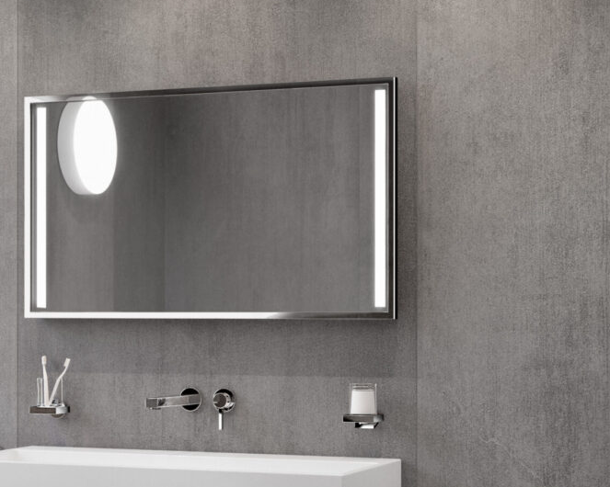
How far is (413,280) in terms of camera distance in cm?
410

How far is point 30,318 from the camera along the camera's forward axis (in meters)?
4.36

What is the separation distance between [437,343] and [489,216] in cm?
39

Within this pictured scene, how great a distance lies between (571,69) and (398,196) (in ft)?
1.90

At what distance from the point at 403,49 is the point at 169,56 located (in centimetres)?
71

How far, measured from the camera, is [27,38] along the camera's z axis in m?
4.47

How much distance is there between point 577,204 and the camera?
3.99 meters

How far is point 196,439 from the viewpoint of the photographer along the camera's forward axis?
4243mm

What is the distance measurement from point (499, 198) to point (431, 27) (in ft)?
1.74

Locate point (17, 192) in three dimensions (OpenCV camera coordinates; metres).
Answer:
(-0.91, -0.16, 4.45)

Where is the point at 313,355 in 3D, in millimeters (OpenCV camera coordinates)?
(25, 329, 4169)

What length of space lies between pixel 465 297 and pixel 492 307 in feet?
0.27

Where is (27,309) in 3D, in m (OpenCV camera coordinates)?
(-0.86, 0.20, 4.34)

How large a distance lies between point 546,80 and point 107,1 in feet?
4.46

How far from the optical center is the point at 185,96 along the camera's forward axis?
4.27 metres

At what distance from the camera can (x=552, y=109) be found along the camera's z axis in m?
4.03

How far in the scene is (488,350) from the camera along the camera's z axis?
13.2ft

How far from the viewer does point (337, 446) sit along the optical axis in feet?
13.5
